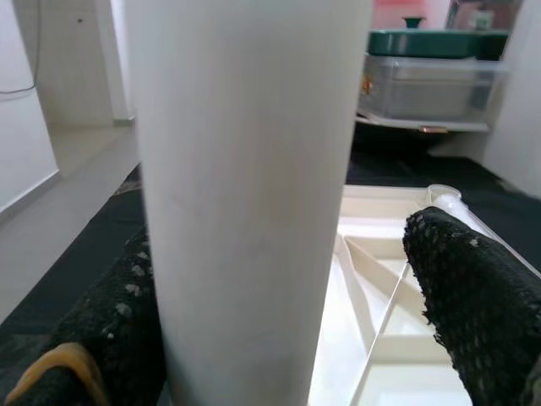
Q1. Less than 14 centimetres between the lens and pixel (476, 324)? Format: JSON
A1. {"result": true}

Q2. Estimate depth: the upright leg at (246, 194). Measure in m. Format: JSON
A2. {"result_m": 0.052}

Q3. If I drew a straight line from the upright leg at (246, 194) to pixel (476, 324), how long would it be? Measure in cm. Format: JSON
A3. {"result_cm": 5.4}

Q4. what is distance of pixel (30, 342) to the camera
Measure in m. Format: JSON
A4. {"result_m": 0.315}

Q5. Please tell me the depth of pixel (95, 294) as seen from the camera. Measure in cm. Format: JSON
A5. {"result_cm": 6.2}

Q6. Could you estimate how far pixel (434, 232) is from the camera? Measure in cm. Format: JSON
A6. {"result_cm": 8.6}

